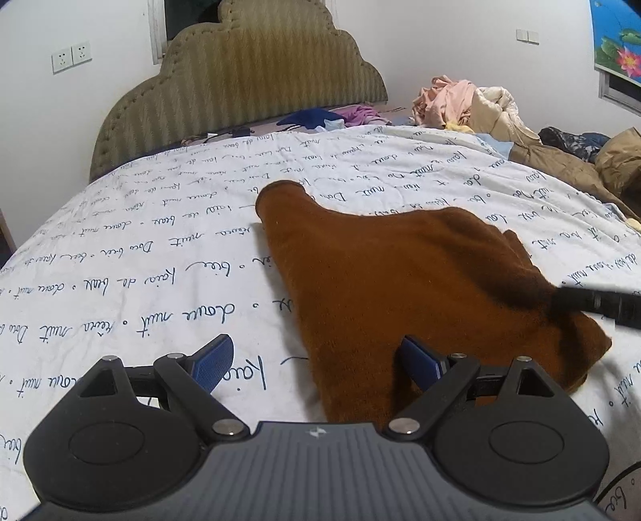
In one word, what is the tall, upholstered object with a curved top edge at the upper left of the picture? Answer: Headboard
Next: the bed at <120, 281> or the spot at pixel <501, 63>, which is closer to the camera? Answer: The bed at <120, 281>.
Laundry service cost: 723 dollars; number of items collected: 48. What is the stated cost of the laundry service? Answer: 723 dollars
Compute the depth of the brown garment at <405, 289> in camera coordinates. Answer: 0.190 m.
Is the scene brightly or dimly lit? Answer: The scene is brightly and fairly evenly lit.
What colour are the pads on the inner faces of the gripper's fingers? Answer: Dark blue
